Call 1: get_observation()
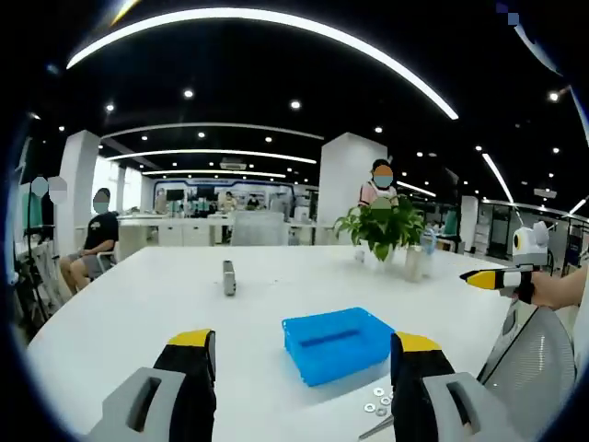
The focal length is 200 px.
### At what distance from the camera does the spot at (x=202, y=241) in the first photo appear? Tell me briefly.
229.3 cm, roughly.

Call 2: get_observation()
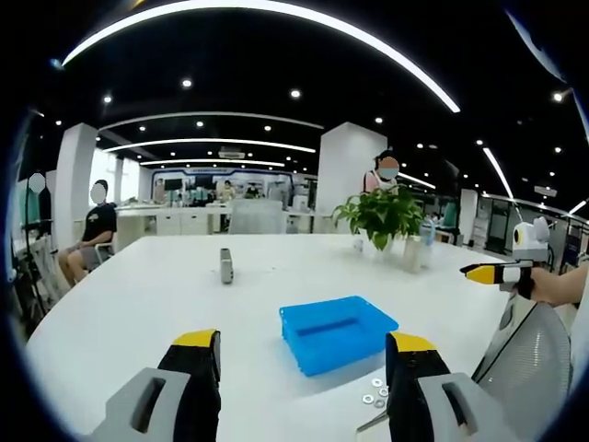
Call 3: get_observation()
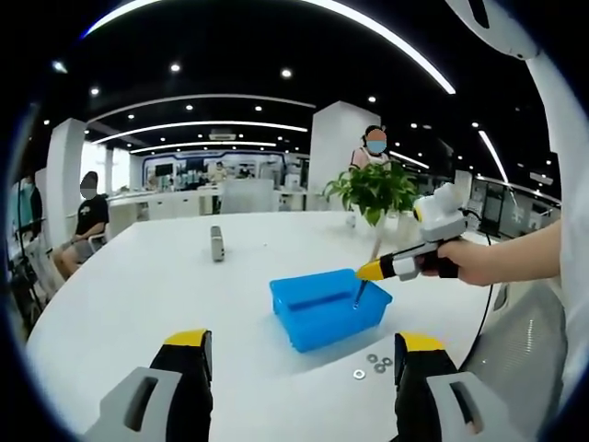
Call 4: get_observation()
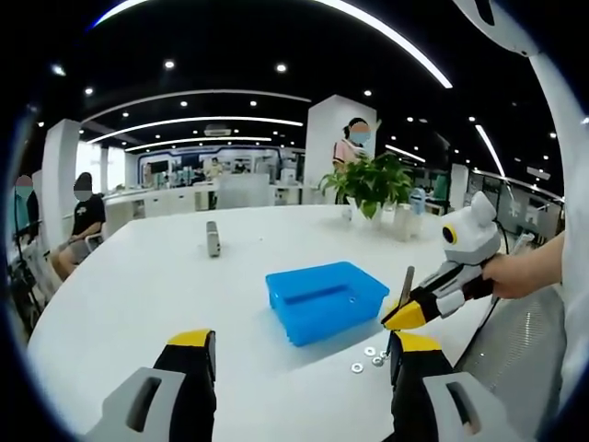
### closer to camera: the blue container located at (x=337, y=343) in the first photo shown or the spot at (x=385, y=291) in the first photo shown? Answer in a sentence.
The blue container located at (x=337, y=343) in the first photo shown is nearer.

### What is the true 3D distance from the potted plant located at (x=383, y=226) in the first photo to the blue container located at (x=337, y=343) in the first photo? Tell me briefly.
47.4 cm or so.

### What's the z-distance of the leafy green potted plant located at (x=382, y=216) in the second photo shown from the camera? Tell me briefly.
Somewhere near 65.7 cm.

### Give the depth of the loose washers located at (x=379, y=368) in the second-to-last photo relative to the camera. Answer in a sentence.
The loose washers located at (x=379, y=368) in the second-to-last photo sits about 19.9 cm away.

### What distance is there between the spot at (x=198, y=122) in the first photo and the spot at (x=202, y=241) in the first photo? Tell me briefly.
Estimated: 231.5 cm.

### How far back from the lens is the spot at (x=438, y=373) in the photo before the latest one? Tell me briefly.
About 5.3 cm.

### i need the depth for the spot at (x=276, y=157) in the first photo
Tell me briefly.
467.6 cm.

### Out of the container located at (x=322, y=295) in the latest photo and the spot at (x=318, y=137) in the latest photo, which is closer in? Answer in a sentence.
The container located at (x=322, y=295) in the latest photo sits closer.

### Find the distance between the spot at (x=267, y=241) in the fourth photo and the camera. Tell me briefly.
About 59.7 cm from the camera.

